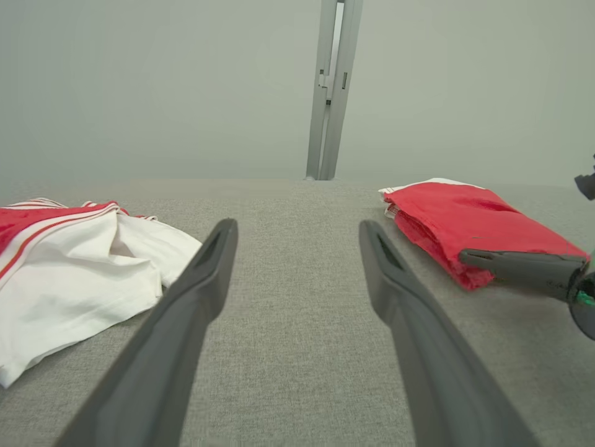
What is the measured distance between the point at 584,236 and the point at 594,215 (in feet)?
0.349

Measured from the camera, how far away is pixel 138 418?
0.169 ft

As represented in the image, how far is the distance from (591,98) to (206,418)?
1.113 m

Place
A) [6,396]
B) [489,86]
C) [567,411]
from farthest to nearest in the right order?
[489,86] → [567,411] → [6,396]

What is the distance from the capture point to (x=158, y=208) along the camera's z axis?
1.192 feet

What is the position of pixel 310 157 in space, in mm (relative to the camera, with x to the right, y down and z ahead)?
(33, -170, 774)

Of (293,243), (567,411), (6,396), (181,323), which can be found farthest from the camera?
(293,243)

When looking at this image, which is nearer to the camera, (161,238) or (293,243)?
(161,238)

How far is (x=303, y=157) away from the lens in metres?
0.772

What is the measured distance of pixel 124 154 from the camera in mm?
709

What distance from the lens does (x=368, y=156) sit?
78.6 centimetres

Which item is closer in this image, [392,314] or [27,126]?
[392,314]

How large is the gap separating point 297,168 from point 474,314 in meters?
0.589

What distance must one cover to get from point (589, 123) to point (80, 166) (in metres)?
1.343

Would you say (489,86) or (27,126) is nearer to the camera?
(27,126)

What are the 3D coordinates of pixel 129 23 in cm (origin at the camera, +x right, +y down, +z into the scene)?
(-33.5, -40.0, 57.1)

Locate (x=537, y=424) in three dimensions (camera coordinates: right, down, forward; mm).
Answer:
(158, 132, 198)

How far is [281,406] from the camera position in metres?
0.193

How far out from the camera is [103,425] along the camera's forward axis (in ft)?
0.156

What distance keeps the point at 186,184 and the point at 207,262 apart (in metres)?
0.379

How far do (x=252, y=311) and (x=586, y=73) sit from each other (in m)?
1.013

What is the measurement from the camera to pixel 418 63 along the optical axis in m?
0.676

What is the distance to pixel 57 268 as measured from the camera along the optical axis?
0.225 metres
